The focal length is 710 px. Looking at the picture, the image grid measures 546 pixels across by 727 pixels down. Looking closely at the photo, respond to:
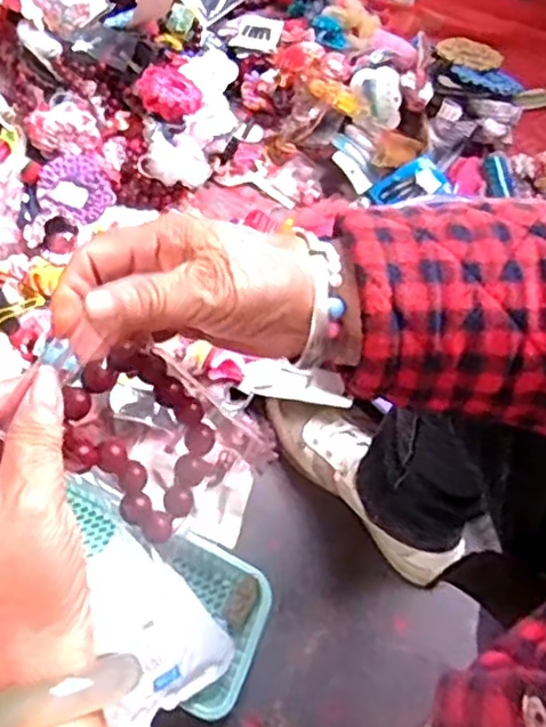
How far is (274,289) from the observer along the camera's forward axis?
1.014 feet

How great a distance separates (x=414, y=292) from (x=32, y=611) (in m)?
0.19

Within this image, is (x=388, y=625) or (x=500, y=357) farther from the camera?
(x=388, y=625)

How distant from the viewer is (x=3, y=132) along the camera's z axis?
912 millimetres

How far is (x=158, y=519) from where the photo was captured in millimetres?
346

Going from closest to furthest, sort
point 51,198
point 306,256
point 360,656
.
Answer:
1. point 306,256
2. point 360,656
3. point 51,198

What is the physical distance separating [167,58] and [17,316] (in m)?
0.46

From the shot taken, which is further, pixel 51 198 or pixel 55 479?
pixel 51 198

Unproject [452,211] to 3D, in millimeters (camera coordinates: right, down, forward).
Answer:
(82, -73, 341)

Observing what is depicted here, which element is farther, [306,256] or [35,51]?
[35,51]

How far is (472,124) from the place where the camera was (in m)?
0.96

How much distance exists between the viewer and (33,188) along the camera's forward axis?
0.90 meters

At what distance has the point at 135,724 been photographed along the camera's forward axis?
0.62m

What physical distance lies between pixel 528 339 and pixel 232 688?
20.74 inches

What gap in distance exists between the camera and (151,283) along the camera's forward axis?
295 mm

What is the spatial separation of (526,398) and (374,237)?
0.10 m

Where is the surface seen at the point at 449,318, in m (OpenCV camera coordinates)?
(0.072, -0.022, 0.319)

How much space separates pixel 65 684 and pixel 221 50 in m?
0.93

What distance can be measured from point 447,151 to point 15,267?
58.6 centimetres

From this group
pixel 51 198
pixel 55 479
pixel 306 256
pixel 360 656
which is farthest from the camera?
pixel 51 198

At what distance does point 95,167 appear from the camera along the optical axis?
0.93 m

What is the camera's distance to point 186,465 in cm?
35.5

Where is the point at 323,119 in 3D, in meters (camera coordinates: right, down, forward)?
(0.069, -0.333, 0.941)
